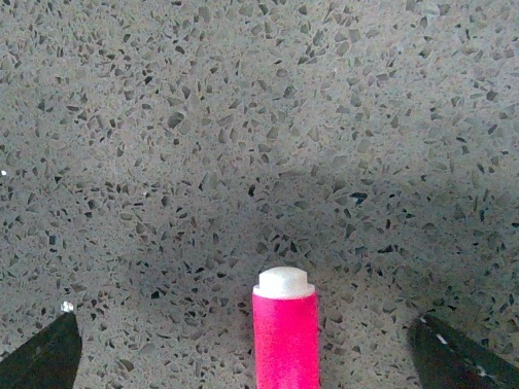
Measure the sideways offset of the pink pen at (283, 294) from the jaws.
right 0.011 metres
